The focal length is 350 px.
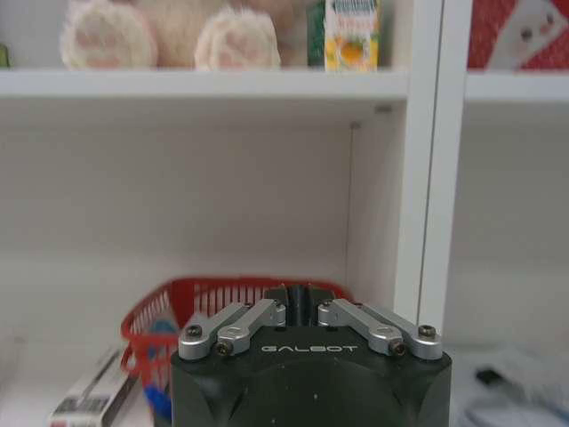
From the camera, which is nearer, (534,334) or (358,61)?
(358,61)

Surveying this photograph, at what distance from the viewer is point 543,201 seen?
459 mm

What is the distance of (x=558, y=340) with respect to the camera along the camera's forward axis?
19.20 inches

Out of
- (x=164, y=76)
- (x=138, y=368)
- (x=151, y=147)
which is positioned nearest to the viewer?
(x=164, y=76)

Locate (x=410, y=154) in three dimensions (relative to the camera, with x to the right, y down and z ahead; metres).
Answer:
(0.089, -0.042, 0.233)

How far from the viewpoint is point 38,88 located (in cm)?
23.6

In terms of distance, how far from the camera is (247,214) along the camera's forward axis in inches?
18.77

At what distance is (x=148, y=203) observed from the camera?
0.480 meters

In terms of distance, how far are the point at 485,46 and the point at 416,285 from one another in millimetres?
279

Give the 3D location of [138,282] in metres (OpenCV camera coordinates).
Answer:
(-0.204, 0.095, 0.499)

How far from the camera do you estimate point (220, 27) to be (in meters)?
0.260

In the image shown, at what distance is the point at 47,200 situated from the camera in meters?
0.486

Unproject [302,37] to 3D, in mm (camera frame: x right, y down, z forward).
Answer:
(25, -191, 365)

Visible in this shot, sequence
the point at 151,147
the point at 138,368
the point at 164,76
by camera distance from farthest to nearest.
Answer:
1. the point at 151,147
2. the point at 138,368
3. the point at 164,76

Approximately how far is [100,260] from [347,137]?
388mm

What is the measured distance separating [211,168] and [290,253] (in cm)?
15.9

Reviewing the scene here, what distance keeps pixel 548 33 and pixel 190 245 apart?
48.2cm

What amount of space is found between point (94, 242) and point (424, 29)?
476mm

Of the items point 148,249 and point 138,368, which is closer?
point 138,368

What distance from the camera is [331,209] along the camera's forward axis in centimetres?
47.0

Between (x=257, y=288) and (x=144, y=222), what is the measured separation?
0.183 m

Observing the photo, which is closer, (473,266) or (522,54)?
(522,54)

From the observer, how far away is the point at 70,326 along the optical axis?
515mm
